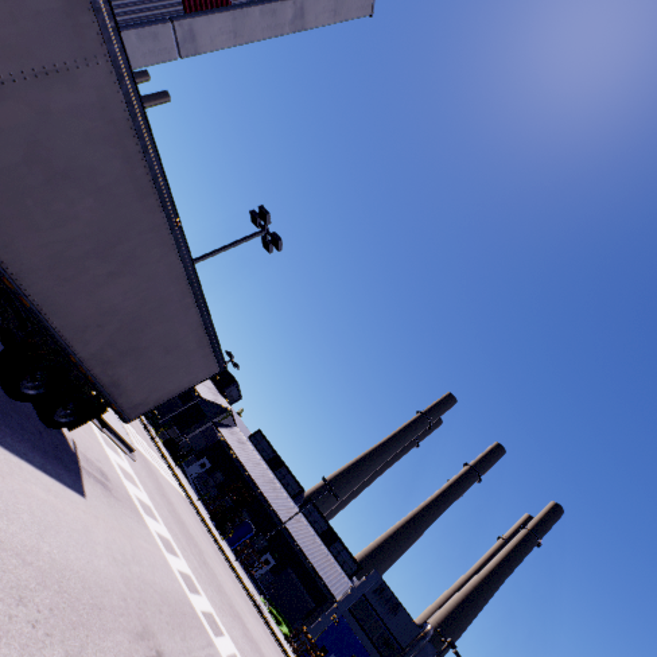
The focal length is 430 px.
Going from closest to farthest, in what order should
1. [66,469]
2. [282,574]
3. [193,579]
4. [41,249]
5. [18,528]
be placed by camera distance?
[18,528] → [41,249] → [66,469] → [193,579] → [282,574]

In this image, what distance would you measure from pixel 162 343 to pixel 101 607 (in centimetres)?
533

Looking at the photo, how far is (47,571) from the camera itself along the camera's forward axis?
538 centimetres

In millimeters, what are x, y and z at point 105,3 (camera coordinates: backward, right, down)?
(-5745, -2606, -3805)

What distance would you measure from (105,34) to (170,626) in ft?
32.7

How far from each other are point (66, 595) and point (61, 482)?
3109mm

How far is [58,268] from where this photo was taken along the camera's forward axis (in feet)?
24.4

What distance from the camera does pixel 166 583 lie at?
10369mm

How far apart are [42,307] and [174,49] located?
983cm

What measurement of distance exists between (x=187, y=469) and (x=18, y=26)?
54.5m

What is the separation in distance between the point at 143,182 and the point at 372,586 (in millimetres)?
43594

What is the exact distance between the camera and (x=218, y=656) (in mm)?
10569

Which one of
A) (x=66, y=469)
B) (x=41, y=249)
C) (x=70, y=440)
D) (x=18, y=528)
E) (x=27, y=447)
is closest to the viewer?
(x=18, y=528)

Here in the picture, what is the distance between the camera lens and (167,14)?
43.7ft

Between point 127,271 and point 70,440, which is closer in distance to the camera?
point 127,271

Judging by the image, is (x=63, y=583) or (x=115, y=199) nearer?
(x=63, y=583)

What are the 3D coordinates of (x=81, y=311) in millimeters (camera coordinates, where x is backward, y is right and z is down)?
(-8212, -4406, -241)

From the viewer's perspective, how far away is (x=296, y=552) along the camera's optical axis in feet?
158

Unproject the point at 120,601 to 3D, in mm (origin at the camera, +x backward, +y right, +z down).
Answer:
(-6919, -3368, 4467)

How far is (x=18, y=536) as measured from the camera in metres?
5.29

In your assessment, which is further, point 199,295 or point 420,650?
point 420,650

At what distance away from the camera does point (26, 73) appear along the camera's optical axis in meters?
5.68

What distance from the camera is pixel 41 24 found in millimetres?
5498
